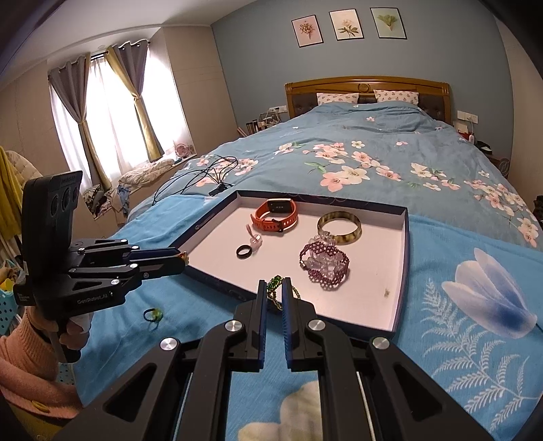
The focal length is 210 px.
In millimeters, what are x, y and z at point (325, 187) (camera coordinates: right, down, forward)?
(136, -121, 511)

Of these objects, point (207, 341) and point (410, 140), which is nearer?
point (207, 341)

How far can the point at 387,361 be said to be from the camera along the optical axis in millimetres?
50

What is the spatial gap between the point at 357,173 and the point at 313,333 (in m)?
0.569

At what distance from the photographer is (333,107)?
1.617 metres

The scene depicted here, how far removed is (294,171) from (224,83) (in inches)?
107.61

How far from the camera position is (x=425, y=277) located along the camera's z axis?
18.4 centimetres

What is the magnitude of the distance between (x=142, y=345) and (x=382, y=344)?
0.818 feet

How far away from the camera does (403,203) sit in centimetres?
40.6

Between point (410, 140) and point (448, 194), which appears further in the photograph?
point (410, 140)

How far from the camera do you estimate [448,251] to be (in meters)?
0.196

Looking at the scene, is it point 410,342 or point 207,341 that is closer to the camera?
point 207,341

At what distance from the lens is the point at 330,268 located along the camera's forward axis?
0.720ft

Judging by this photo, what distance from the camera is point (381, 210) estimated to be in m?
0.264

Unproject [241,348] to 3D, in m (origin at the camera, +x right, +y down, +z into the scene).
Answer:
(-0.011, 0.040, 0.066)

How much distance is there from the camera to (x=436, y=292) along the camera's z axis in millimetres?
165

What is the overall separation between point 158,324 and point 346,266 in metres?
0.232
